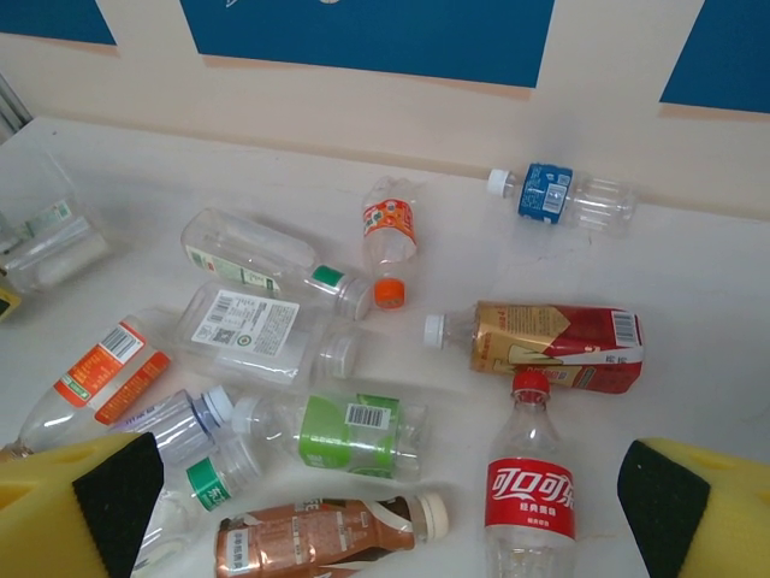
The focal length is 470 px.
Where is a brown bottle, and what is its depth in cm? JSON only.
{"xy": [317, 538], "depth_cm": 31.7}
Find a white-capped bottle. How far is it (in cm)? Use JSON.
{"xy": [238, 249], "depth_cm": 47.7}
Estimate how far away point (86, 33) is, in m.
0.616
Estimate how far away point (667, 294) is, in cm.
48.9
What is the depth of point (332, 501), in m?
0.345
